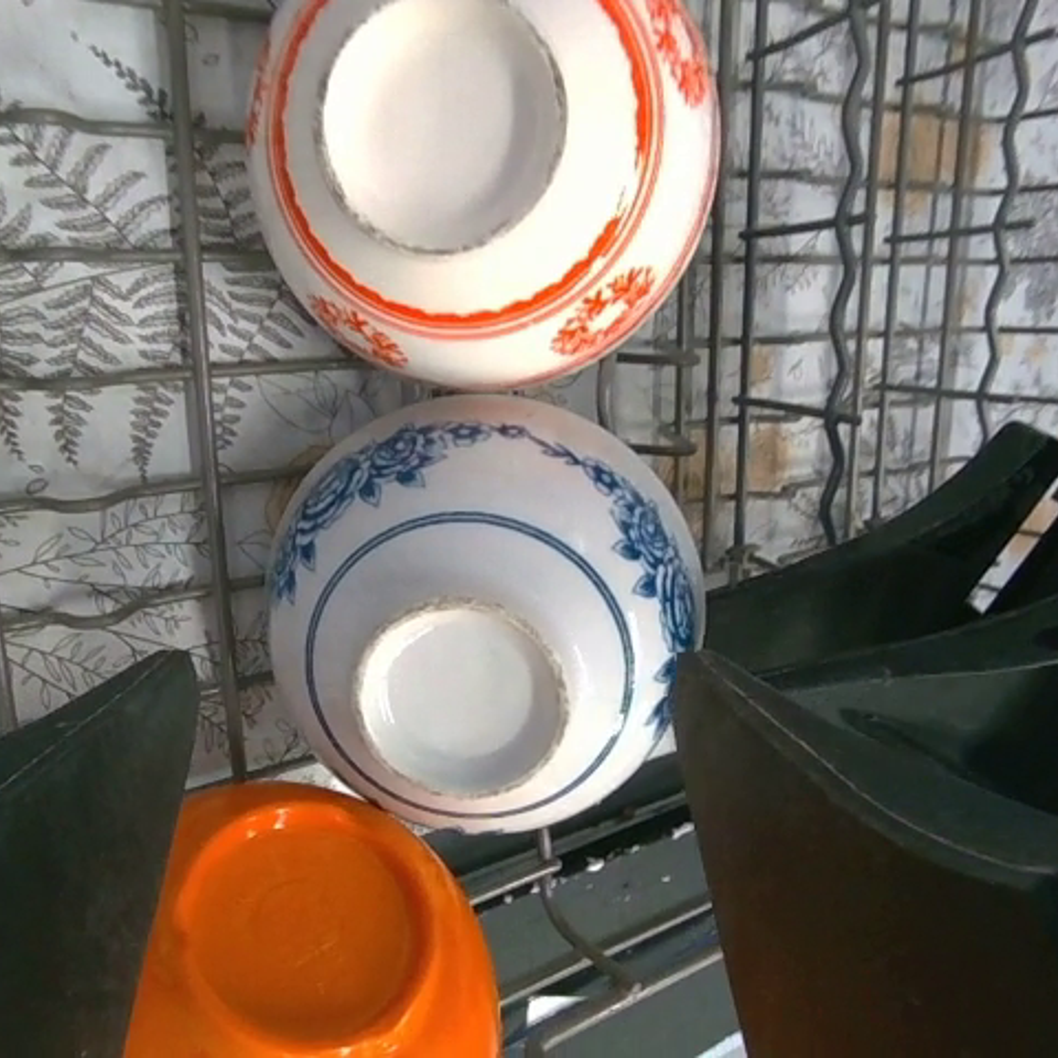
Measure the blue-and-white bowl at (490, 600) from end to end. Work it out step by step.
Actual size ≈ 10.5 cm
Edges: (486, 395), (486, 829)
Size in pixels = 829 - 395 = 434 px
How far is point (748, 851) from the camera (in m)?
0.113
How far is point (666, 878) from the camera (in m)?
0.391
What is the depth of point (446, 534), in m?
0.208
